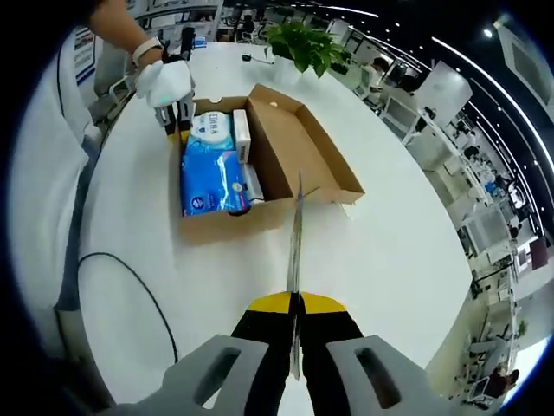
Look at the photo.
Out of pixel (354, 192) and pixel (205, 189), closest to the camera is pixel (205, 189).
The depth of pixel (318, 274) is 292mm.
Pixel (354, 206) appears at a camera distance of 400mm.
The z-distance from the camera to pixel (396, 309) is 294mm.
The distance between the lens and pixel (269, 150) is 284mm.
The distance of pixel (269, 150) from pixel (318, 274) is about 220mm.
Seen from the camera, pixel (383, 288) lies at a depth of 313mm.
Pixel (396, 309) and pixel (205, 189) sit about 420mm from each other.
